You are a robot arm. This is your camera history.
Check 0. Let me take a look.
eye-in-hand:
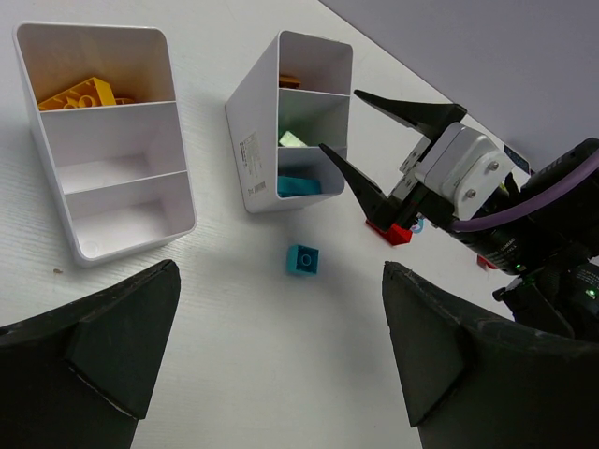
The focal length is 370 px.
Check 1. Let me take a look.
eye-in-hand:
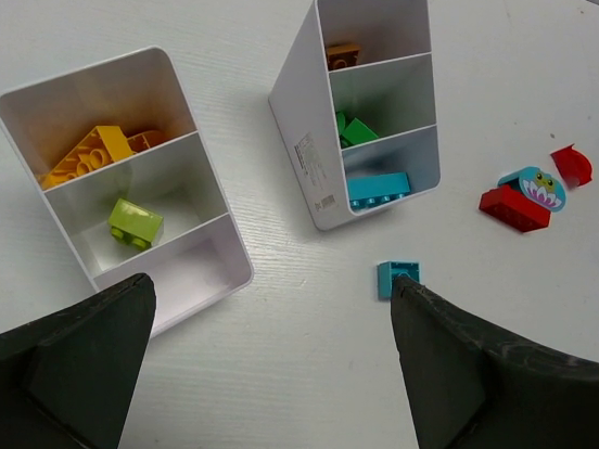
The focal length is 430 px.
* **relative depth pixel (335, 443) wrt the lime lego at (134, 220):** 3.2 inches
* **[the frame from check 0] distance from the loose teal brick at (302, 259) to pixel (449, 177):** 10.0 inches
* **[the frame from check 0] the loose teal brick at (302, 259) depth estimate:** 17.7 inches
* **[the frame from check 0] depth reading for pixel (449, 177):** 8.6 inches
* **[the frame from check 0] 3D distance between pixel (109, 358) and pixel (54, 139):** 9.7 inches
